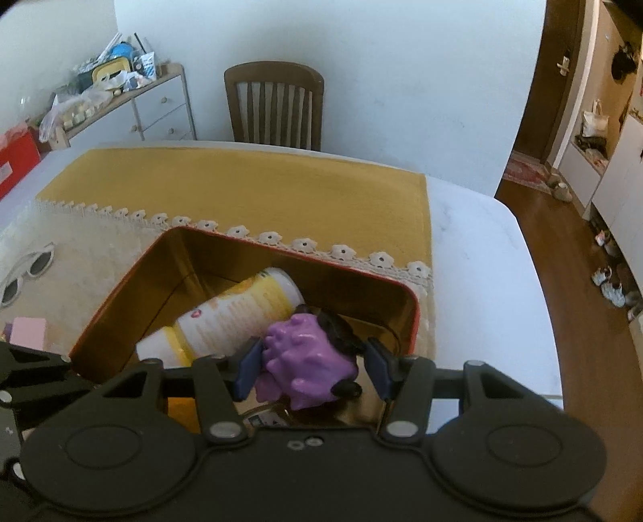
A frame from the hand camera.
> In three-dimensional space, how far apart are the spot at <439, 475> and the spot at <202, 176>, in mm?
401mm.
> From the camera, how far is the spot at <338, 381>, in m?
0.132m.
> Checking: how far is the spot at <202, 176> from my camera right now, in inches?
14.3in.
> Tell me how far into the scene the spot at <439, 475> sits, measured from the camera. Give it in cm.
4.1cm.
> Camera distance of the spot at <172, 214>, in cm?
31.4cm.
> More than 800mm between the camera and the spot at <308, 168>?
No.
